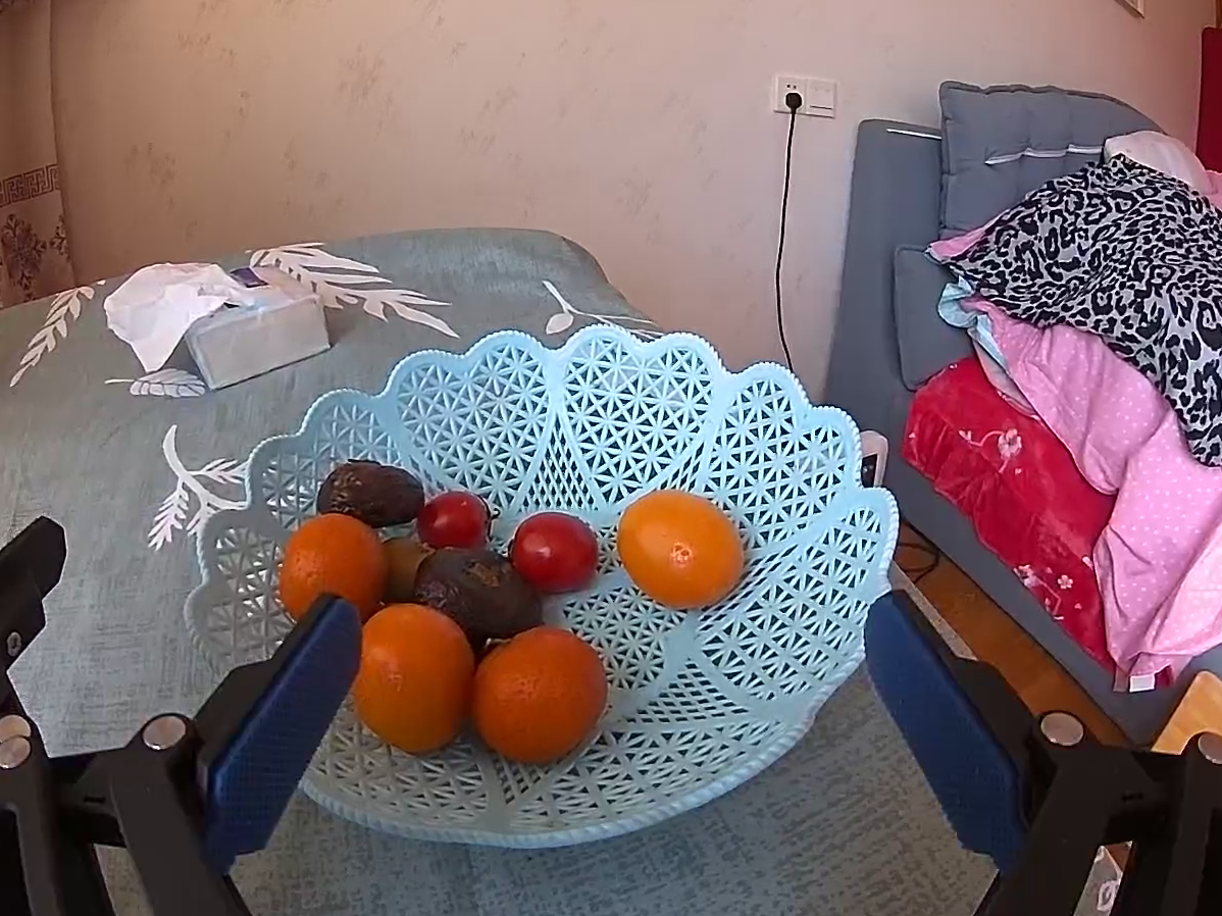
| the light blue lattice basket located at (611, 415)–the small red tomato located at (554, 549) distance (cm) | 8.0 |
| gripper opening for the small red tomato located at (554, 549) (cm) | 3.0 |
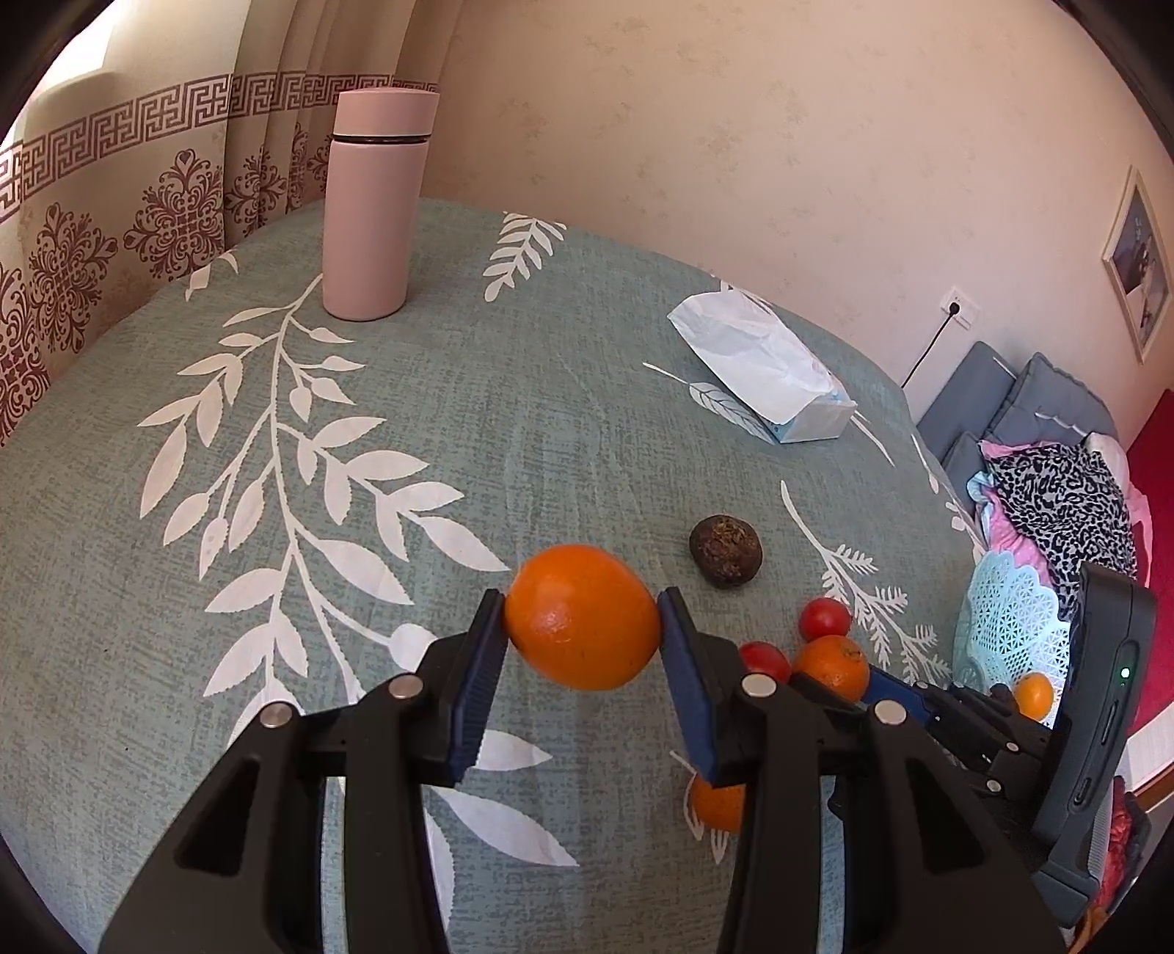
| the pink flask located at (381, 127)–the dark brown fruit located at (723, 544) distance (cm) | 29.7 |
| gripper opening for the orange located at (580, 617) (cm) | 4.1 |
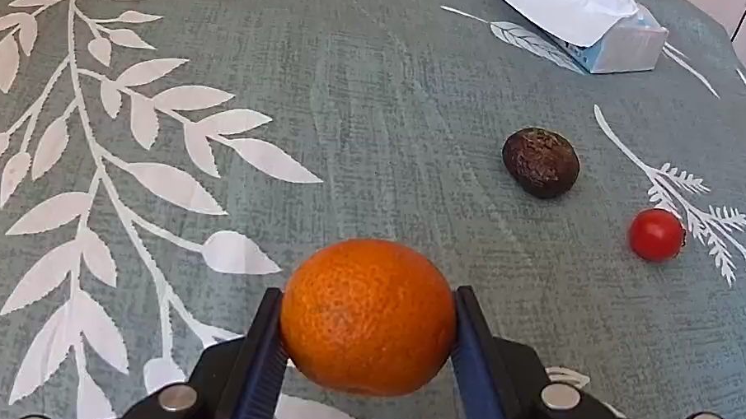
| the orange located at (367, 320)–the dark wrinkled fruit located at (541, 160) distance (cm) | 15.8 |
